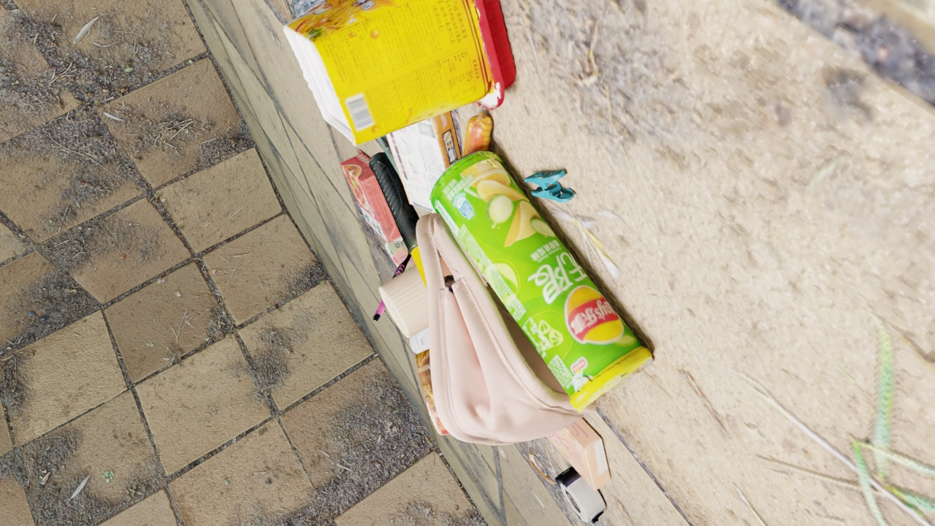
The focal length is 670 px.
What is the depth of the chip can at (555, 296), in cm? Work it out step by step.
Opposite edges: (455, 161), (614, 384)
Physical span across the line of sight ≈ 22.0 cm
Span in the image = √((614 − 455)² + (384 − 161)²) = 274 px
Depth = focal length × physical span ÷ span in the image = 670 × 22.0 ÷ 274 = 53.8 cm
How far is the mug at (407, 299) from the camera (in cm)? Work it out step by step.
Opposite edges: (394, 277), (420, 331)
Physical span across the line of sight ≈ 8.1 cm
Span in the image = √((420 − 394)² + (331 − 277)²) = 60 px
Depth = focal length × physical span ÷ span in the image = 670 × 8.1 ÷ 60 = 90.5 cm
